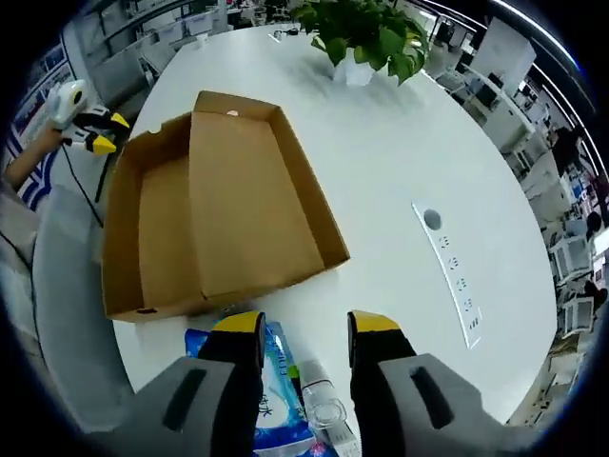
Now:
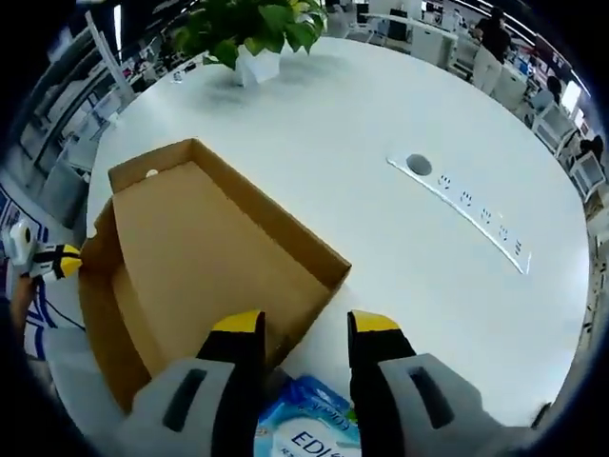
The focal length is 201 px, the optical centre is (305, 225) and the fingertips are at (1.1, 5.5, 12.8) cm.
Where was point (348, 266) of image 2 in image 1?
[348, 257]
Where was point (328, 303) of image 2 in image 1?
[317, 274]
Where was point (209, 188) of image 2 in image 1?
[273, 150]
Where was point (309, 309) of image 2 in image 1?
[306, 272]
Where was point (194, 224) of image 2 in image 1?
[253, 172]
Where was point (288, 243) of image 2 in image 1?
[314, 222]
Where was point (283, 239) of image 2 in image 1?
[311, 217]
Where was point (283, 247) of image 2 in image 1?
[309, 222]
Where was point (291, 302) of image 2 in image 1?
[297, 262]
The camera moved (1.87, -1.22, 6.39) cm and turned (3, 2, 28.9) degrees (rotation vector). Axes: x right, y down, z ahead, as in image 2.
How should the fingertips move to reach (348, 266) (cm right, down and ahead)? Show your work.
Same point in image 1: (348, 257)
Lens distortion: small
Without the rotation = (348, 257) rotated by (-3, -2, -28.9) degrees = (354, 244)
Shift in y = 244 - 266 = -22 px
Pixels from centre = 244 - 225 = 19 px
Depth = (focal length × move down - pixels from centre × move ahead) / shift = (201 × (-1.22) - 19 × 6.39) / (-22) = (-245.22 - 121.41) / (-22) = -366.63 / (-22) = 16.7 cm
Right of the camera ≈ 3.7 cm
Down from the camera ≈ 3.5 cm
From the fingertips = (right, down, depth) - fingertips = (3.7, 3.5, 16.7) - (1.1, 5.5, 12.8) = (2.6, -2.0, 3.9) cm
Between the fingers? no
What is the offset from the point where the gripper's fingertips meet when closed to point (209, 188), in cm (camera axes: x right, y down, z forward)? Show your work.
Same point in image 1: (273, 150)
Lens distortion: too large to triangulate
Estimated depth ≈ 25.1 cm
Right of the camera ≈ -13.2 cm
Down from the camera ≈ -5.1 cm
From the fingertips = (right, down, depth) - fingertips = (-13.2, -5.1, 25.1) - (1.1, 5.5, 12.8) = (-14.3, -10.6, 12.3) cm
Between the fingers? no
